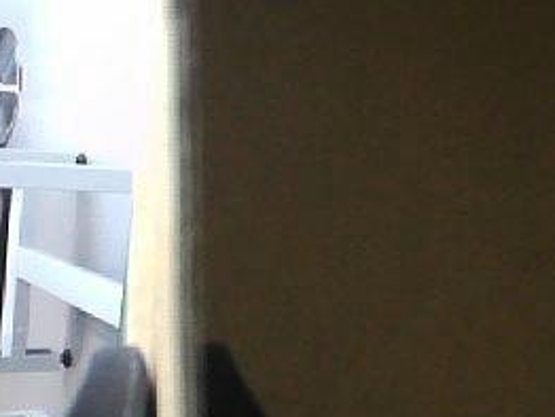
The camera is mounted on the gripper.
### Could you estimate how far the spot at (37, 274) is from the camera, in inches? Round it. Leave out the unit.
117

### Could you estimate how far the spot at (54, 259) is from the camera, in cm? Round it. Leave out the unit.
288

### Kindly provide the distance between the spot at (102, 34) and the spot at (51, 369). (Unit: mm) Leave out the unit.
986

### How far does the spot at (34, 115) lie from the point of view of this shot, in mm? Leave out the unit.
3249

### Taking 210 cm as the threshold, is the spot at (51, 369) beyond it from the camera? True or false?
true

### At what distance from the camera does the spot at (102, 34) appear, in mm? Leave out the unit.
2819

